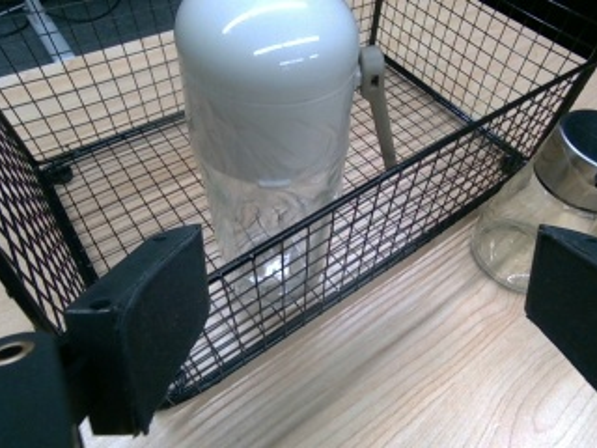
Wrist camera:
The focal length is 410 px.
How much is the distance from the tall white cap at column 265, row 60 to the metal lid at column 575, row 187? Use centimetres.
Roughly 16.7 centimetres in a straight line.
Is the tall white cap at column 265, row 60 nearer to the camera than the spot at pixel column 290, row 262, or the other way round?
Pretty sure it's the tall white cap at column 265, row 60.
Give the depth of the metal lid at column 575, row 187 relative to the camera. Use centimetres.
Somewhere near 18.9 centimetres.
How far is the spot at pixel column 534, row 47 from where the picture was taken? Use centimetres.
Somewhere near 44.5 centimetres.
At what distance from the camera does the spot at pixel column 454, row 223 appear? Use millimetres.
That's 281 millimetres.
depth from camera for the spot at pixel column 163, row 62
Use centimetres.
Depth: 38.2 centimetres.
